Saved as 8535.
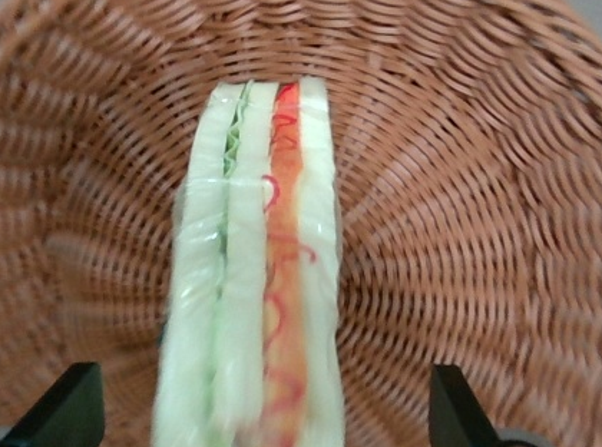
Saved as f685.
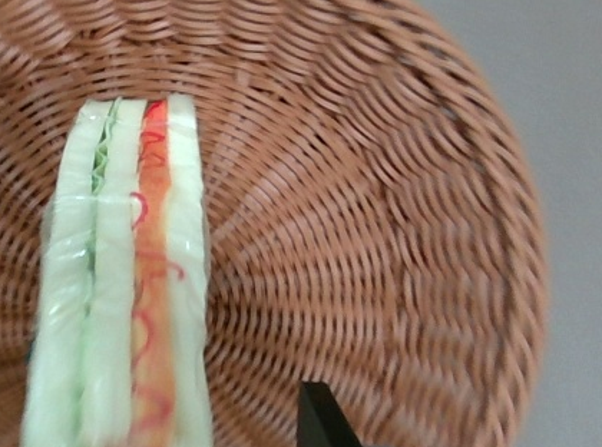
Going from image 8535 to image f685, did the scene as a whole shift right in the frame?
no

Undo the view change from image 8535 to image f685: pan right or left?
left

